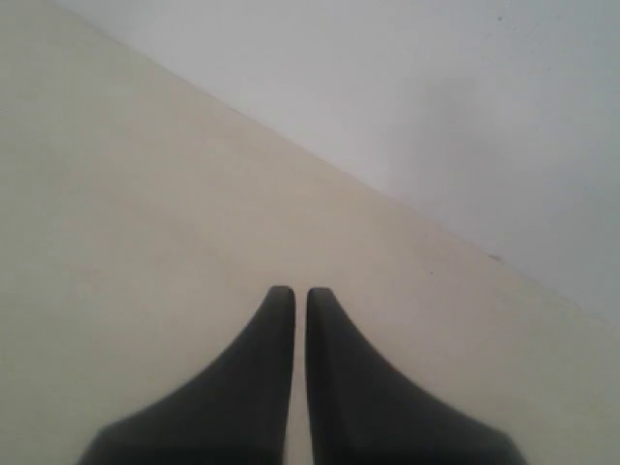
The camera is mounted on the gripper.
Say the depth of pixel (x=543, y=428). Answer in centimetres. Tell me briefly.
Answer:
The camera is 47.2cm from pixel (x=543, y=428).
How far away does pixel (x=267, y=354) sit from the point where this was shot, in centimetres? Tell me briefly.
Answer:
I'd estimate 8.2cm.
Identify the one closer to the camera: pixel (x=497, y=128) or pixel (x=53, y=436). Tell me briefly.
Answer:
The nearer one is pixel (x=53, y=436).
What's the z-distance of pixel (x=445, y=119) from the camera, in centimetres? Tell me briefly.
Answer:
Roughly 62.0cm.
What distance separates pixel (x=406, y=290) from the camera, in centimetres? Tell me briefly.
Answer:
Somewhere near 52.8cm.
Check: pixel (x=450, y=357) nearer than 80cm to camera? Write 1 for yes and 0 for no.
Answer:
1
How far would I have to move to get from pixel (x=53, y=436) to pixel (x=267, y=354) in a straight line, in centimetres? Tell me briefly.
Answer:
~22.1cm
